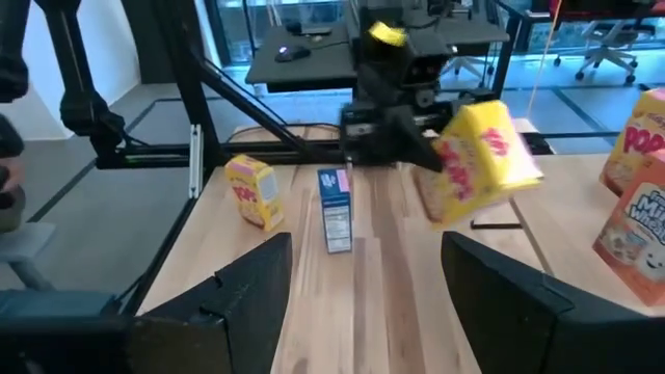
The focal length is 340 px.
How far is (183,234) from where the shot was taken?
23.94 inches

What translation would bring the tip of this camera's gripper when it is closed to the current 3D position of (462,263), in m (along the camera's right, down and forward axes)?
(0.023, 0.002, -0.019)

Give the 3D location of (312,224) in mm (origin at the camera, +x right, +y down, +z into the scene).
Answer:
(-48, 68, 612)

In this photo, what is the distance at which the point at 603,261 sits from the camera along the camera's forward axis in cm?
34.0

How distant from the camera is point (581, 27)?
3019mm

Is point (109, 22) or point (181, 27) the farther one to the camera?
point (109, 22)

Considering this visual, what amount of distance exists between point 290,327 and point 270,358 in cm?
40.4

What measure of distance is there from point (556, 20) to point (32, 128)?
147.36 inches

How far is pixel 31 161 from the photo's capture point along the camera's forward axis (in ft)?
7.94

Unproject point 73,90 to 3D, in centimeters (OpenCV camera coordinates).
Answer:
(-53.9, -19.6, 67.7)

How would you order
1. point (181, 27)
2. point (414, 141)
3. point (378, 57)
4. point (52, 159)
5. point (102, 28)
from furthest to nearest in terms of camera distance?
point (102, 28) → point (52, 159) → point (181, 27) → point (378, 57) → point (414, 141)

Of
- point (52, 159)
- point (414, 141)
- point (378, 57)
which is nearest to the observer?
point (414, 141)

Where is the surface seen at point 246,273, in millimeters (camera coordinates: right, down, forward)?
(-21, 19, 75)

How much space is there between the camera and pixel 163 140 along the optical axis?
2.55 meters

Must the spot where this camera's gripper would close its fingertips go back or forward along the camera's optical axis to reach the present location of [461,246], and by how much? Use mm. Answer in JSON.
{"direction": "back", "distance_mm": 17}

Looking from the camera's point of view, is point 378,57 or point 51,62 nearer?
point 378,57

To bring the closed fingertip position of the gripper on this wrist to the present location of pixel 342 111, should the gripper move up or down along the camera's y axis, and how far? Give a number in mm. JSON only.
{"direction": "up", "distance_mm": 94}

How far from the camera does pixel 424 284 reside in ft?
1.65

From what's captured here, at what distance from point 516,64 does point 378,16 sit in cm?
357.4

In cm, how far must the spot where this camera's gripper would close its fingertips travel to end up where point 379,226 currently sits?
49.6

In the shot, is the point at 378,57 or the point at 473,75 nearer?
the point at 378,57

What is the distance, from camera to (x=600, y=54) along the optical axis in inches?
123.39

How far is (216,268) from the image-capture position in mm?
545

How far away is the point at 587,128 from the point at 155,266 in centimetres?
282.4

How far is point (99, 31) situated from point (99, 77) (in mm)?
400

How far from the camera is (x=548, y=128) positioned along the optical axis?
241.4cm

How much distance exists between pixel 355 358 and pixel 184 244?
1.162 ft
